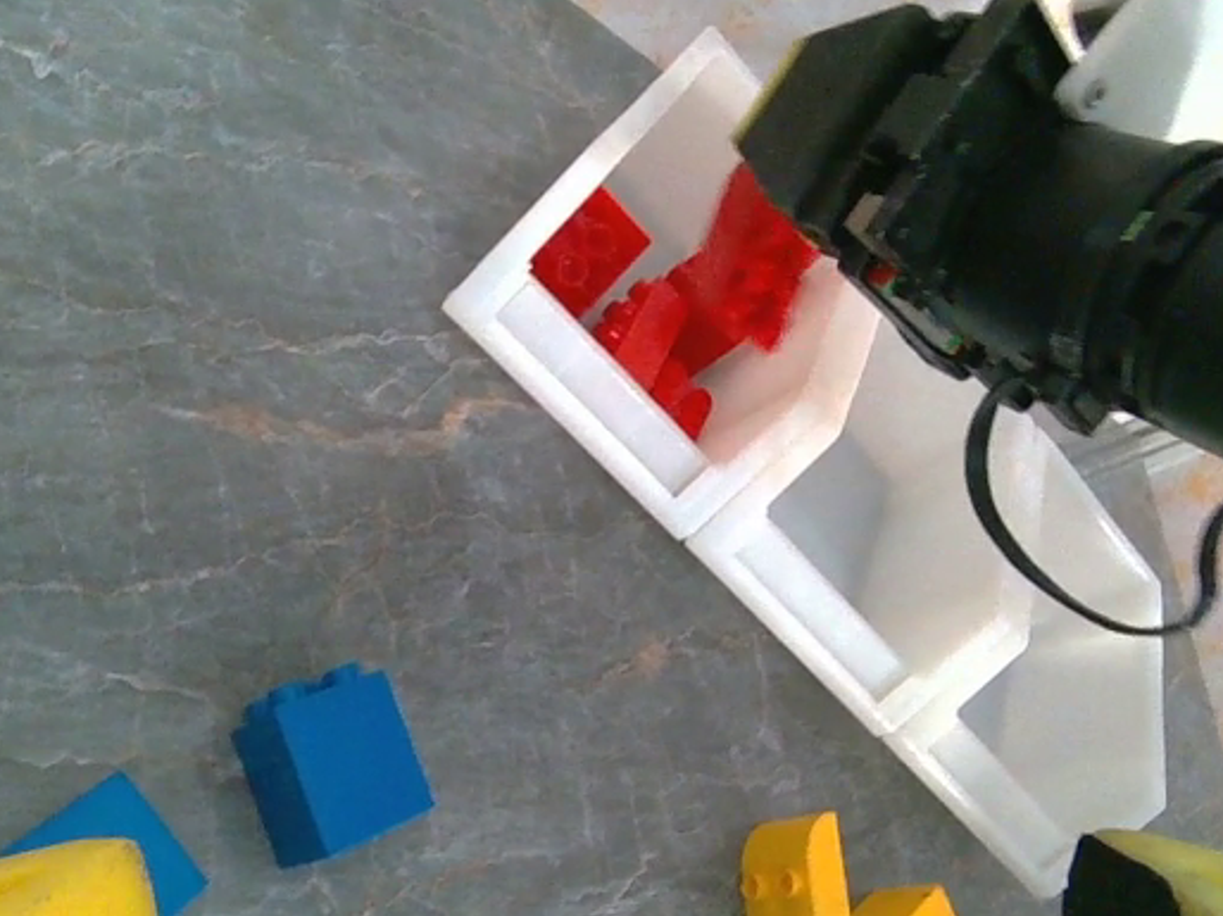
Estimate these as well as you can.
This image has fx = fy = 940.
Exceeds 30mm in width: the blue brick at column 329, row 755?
yes
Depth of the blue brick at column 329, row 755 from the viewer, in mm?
229mm
